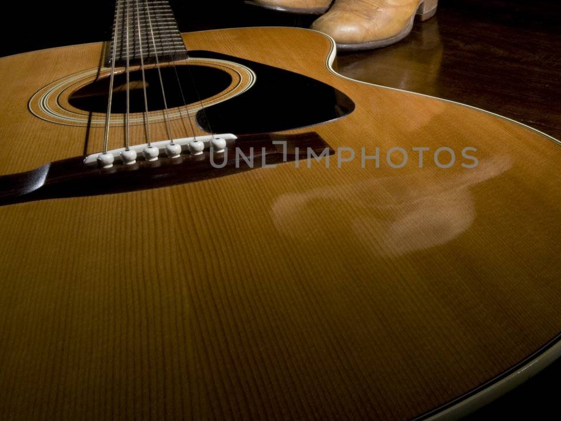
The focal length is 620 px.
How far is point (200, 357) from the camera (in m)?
0.208
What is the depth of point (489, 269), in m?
0.238
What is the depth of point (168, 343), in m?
0.211
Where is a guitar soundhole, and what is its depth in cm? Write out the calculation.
Location: (150, 85)
Endpoints: (69, 100), (231, 77)
Apparent size = √((231 - 69)² + (100 - 77)²) = 164 px
True size ≈ 10.2 cm
Depth = focal length × true size / apparent size = 620 × 10.2 / 164 = 38.6 cm
